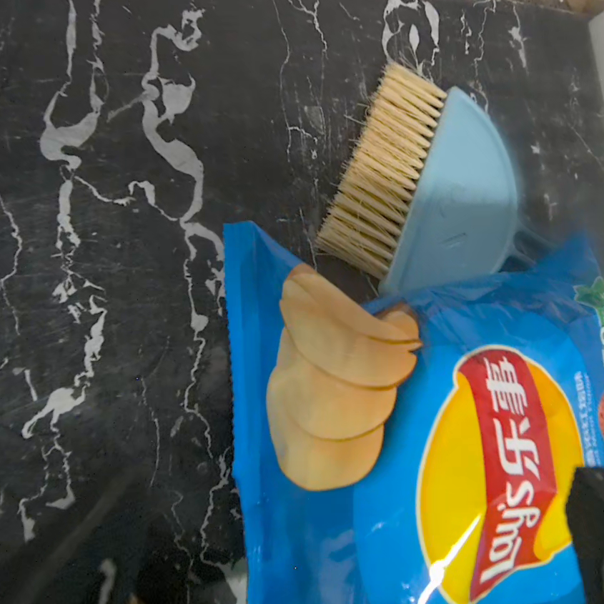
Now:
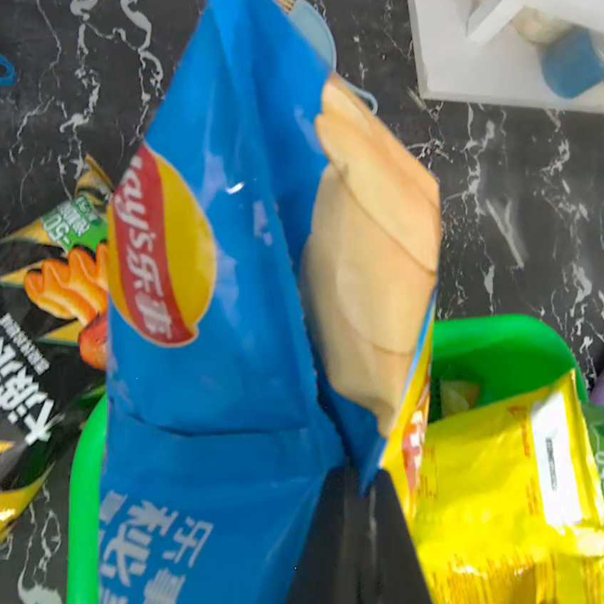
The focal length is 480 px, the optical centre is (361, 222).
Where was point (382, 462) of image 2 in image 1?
moved
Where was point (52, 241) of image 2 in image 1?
out of view
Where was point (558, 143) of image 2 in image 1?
out of view
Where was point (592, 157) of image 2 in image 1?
out of view
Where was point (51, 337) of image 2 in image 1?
out of view
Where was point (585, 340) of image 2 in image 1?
out of view
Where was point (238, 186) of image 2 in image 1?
out of view
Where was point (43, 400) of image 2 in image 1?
out of view
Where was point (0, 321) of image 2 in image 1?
out of view
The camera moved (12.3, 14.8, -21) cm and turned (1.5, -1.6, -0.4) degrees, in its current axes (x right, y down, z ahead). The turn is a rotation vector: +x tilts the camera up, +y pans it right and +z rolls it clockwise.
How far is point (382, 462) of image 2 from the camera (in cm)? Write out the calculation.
Same point in image 1: it moved, so can't triangulate
Estimated depth ≈ 8.5 cm
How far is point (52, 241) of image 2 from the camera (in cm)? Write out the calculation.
Same point in image 1: out of view, so can't triangulate
Estimated depth ≈ 31.5 cm
